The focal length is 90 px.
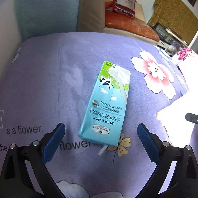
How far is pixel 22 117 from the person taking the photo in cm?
11.7

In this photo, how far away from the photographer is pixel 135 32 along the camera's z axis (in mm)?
651

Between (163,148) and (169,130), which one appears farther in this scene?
(169,130)

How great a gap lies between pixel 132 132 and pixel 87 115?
0.289 feet

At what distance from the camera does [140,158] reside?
125 millimetres

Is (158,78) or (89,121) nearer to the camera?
(89,121)

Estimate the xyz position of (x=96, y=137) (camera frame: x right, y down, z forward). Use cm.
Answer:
(-0.3, 4.3, 9.9)

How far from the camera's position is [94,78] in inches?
6.82

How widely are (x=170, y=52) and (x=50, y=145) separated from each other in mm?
1806

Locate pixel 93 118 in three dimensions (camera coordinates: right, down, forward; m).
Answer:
(-0.006, 0.023, 0.106)

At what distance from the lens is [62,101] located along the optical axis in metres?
0.144

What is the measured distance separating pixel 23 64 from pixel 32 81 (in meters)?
0.071

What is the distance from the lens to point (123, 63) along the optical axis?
0.208 meters

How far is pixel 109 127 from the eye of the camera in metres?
0.106

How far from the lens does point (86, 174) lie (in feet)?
0.340

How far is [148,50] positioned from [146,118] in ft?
0.855

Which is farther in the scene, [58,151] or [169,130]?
[169,130]
